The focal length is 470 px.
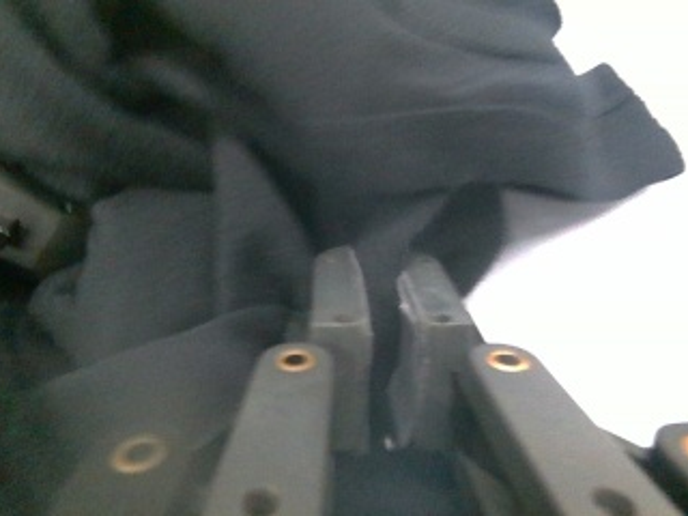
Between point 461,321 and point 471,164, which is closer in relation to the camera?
point 461,321

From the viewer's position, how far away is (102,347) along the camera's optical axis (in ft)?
0.34

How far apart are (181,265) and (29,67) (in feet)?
0.17

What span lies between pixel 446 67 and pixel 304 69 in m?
0.04

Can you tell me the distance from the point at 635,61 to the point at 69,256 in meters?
0.23

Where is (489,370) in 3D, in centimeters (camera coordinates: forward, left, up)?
(6.7, -2.1, -1.6)

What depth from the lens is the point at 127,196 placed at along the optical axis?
11.8 cm

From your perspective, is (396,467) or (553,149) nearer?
(396,467)

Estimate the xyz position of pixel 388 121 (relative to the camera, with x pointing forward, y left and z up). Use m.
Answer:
(0.101, -0.009, 0.029)

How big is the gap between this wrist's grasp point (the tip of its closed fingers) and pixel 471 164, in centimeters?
4.1

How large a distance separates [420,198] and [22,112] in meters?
0.09

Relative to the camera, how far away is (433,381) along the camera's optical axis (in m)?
0.08

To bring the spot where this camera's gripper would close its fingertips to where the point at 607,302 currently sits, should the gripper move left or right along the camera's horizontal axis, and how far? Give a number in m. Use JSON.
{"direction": "right", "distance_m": 0.076}

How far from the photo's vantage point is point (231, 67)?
95mm

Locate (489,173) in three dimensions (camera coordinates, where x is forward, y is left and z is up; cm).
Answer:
(12.3, -3.8, 2.2)

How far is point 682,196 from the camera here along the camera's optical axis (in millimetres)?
164

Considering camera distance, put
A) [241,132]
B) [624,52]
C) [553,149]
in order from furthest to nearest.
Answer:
[624,52]
[553,149]
[241,132]

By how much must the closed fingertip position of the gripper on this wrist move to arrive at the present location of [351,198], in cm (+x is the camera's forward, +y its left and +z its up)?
(-0.5, 0.4, 2.0)

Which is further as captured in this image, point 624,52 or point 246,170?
point 624,52

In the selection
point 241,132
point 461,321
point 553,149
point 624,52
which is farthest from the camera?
point 624,52

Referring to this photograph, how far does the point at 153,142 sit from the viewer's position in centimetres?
10.6

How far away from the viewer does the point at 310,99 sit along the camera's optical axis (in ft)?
0.31

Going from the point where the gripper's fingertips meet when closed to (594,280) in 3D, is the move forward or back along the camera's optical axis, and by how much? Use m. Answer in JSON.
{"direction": "forward", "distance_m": 0.038}

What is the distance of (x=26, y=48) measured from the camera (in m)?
0.09

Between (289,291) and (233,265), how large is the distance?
1.4 centimetres

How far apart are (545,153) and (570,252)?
42 mm

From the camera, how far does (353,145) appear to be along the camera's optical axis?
0.328 feet
